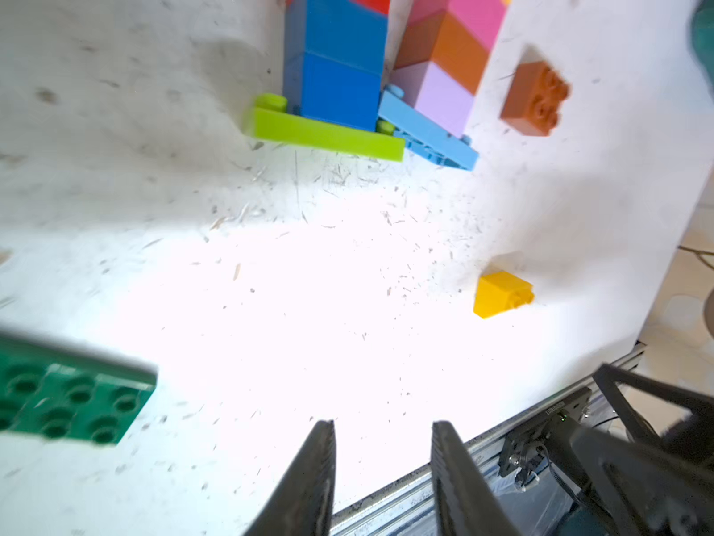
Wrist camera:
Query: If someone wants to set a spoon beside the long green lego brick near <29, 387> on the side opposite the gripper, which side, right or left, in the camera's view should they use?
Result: left
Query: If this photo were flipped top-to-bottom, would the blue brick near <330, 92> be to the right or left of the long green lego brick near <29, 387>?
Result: right
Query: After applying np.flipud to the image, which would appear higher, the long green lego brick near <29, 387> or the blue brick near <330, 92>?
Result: the long green lego brick
